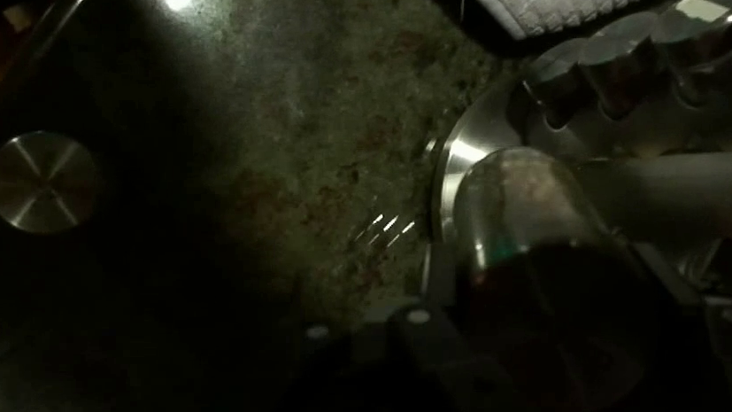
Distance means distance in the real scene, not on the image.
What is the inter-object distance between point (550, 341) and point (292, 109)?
301mm

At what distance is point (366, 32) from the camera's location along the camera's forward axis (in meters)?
0.421

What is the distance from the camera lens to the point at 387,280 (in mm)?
426

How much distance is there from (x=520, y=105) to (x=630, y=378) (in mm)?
305

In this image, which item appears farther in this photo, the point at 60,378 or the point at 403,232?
the point at 403,232

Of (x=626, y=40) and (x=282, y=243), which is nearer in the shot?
(x=626, y=40)

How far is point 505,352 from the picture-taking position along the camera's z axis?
0.449 feet

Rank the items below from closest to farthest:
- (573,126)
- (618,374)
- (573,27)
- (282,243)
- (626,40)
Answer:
(618,374), (626,40), (573,126), (282,243), (573,27)

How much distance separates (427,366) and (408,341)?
0.042ft

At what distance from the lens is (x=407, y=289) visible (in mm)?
429

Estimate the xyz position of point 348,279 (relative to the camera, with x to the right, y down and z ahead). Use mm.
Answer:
(-11, 47, 419)

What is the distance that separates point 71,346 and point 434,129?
10.01 inches

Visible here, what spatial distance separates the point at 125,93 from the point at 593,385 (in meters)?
0.329

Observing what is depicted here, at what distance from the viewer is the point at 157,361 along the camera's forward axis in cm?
39.2

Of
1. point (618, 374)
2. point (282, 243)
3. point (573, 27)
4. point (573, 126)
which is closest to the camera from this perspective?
point (618, 374)

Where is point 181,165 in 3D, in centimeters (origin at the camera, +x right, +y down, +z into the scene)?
(-10.8, -2.4, 39.4)

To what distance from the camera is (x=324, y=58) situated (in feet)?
1.360

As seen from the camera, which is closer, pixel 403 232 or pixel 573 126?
pixel 573 126

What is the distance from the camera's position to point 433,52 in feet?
1.423

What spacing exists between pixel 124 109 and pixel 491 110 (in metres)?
0.222

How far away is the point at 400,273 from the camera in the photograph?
0.428 meters

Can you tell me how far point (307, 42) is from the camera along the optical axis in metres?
0.412

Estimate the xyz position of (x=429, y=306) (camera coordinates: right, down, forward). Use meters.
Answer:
(0.013, 0.020, 0.127)
